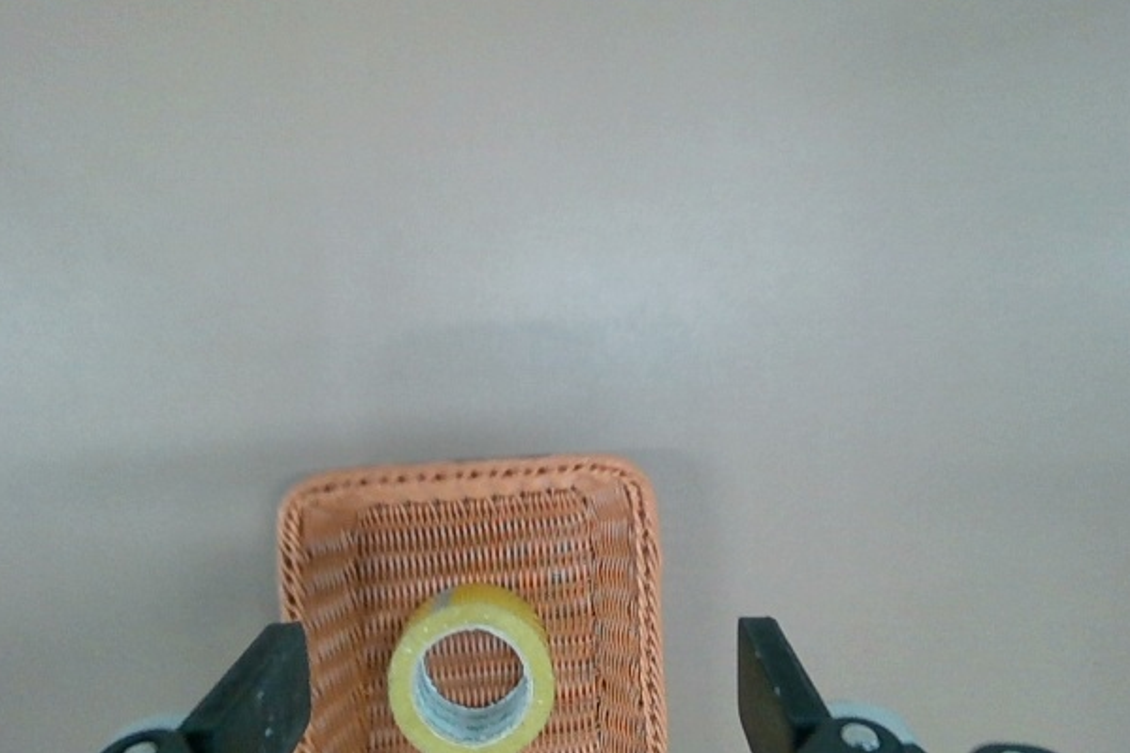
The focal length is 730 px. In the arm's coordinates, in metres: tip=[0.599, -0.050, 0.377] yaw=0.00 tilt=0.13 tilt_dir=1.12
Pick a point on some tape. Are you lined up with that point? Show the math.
Tape: at (456, 735)
Spot straight below the gripper: (523, 461)
Error right in the image: about -0.049 m
Error up in the image: about -0.187 m
Image right, in the arm's axes = (cos(yaw), sin(yaw)) = (cos(0.00), sin(0.00)) = (1.000, 0.000)
Image up, in the arm's axes = (-sin(yaw), cos(yaw)) = (0.000, 1.000)
Move = error right * image right + error up * image up = -0.049 * (1.000, 0.000) + (-0.187) * (0.000, 1.000) = (-0.049, -0.187) m
Goal = tip + move = (0.599, -0.050) + (-0.049, -0.187) = (0.550, -0.237) m
Length of the move = sqrt((-0.049)^2 + (-0.187)^2) = 0.193 m
Lined up (within 0.02 m)? 0.193 >= 0.02, so no
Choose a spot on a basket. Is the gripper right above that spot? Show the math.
Basket: at (560, 531)
Spot straight below the gripper: (523, 461)
Error right in the image: about 0.025 m
Error up in the image: about -0.059 m
Image right, in the arm's axes = (cos(yaw), sin(yaw)) = (cos(0.00), sin(0.00)) = (1.000, 0.000)
Image up, in the arm's axes = (-sin(yaw), cos(yaw)) = (0.000, 1.000)
Move = error right * image right + error up * image up = 0.025 * (1.000, 0.000) + (-0.059) * (0.000, 1.000) = (0.025, -0.059) m
Goal = tip + move = (0.599, -0.050) + (0.025, -0.059) = (0.624, -0.109) m
Length of the move = sqrt(0.025^2 + (-0.059)^2) = 0.064 m
Lined up (within 0.02 m)? 0.064 >= 0.02, so no
